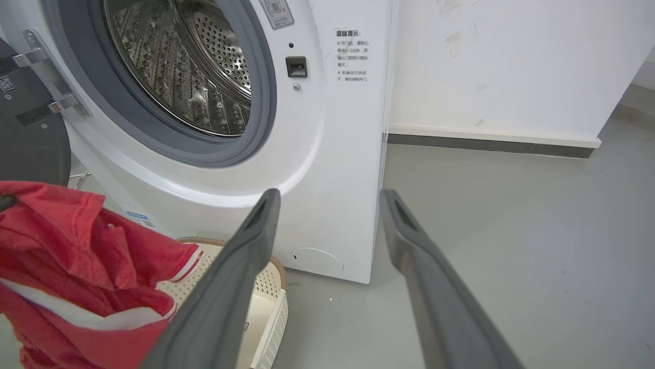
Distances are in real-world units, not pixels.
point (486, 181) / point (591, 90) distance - 15.2 in
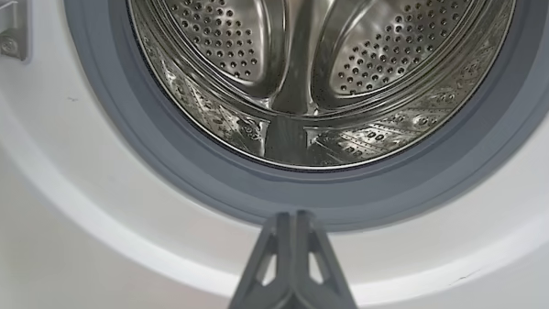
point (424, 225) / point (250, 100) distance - 17.2 in
